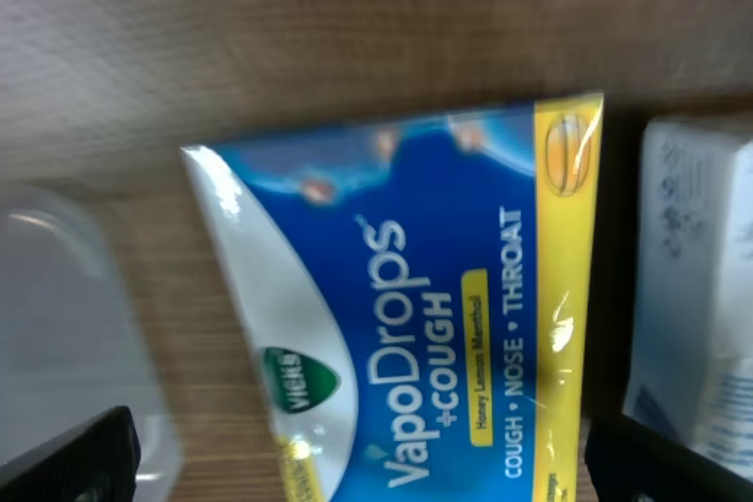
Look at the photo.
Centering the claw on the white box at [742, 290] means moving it seven centimetres to the right and three centimetres up.
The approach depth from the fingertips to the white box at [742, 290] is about one centimetre.
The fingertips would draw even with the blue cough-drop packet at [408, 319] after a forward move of two centimetres.
